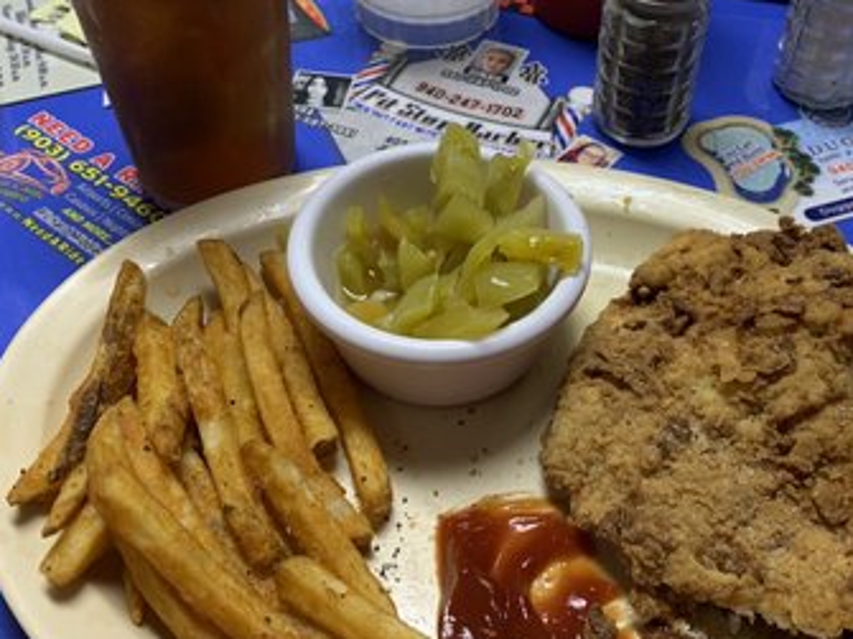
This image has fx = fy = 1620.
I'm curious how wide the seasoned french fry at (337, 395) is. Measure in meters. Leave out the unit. 0.010
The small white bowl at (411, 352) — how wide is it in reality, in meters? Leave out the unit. 0.084
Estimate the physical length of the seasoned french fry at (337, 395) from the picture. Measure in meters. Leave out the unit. 0.087
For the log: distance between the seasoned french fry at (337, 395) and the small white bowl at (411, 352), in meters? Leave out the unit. 0.035
